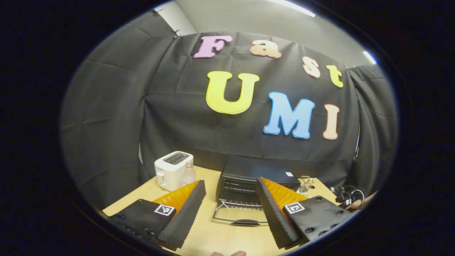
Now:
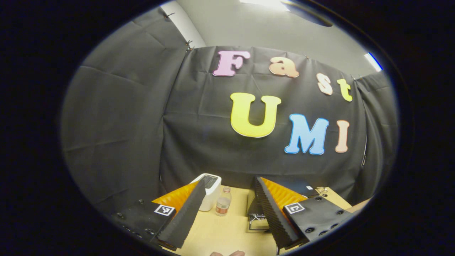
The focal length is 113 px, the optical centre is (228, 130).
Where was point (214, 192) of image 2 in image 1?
[179, 169]
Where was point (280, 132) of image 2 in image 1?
[258, 110]
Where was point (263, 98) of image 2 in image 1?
[240, 75]
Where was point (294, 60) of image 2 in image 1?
[278, 44]
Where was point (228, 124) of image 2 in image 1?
[203, 101]
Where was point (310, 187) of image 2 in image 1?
[291, 174]
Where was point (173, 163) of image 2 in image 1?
[153, 143]
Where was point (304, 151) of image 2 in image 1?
[286, 133]
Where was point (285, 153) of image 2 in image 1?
[265, 133]
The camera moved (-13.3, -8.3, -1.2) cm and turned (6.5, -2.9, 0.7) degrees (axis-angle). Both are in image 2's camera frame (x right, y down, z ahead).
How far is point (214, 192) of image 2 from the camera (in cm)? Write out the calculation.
In image 1: (179, 169)
Lens distortion: too large to triangulate
Depth: about 47.6 cm
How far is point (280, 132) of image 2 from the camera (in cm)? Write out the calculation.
In image 1: (258, 110)
Lens distortion: too large to triangulate
Depth: about 72.5 cm
